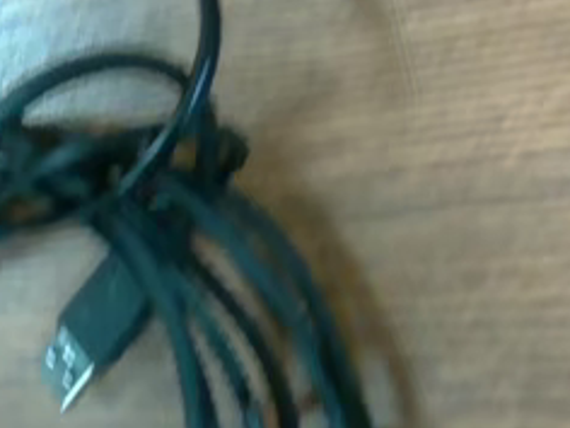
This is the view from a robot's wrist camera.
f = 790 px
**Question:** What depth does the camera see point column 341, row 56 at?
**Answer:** approximately 140 mm

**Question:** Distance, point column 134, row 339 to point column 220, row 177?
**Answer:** approximately 40 mm

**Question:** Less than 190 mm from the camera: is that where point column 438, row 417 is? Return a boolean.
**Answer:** true

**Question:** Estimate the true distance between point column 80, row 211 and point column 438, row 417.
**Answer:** approximately 74 mm

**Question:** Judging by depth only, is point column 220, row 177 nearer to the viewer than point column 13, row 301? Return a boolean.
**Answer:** true

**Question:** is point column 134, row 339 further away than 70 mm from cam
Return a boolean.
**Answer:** true

